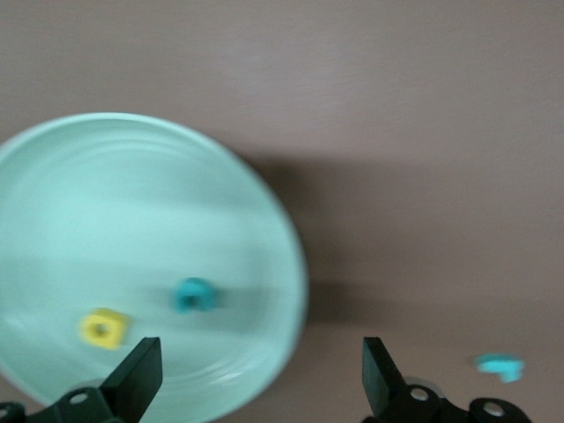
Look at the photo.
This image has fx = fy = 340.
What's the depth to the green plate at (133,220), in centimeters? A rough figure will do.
21cm, roughly.
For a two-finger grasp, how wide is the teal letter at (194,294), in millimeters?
26mm or so.
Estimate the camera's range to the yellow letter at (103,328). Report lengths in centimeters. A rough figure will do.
Somewhere near 22cm.
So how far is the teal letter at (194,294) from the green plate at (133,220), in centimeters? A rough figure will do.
It comes to 6cm.
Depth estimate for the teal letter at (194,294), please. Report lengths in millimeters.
Roughly 214mm from the viewpoint.
